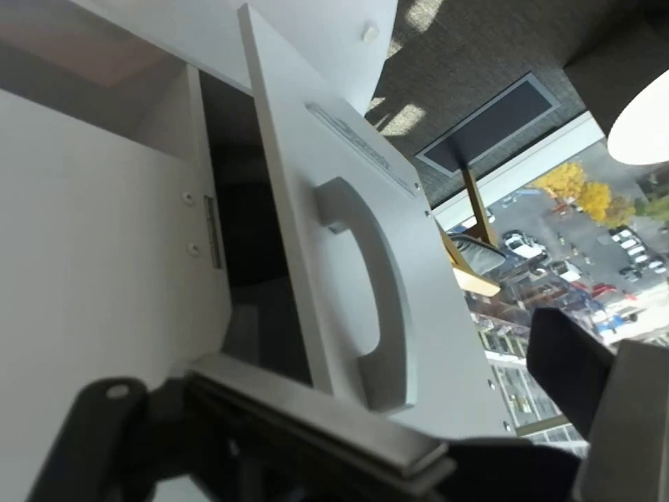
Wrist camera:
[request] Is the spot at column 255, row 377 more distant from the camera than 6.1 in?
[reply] no
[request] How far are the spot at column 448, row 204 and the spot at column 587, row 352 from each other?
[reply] 77.6 in
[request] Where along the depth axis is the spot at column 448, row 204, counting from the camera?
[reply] 81.0 in
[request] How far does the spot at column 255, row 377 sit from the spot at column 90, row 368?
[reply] 4.1 in
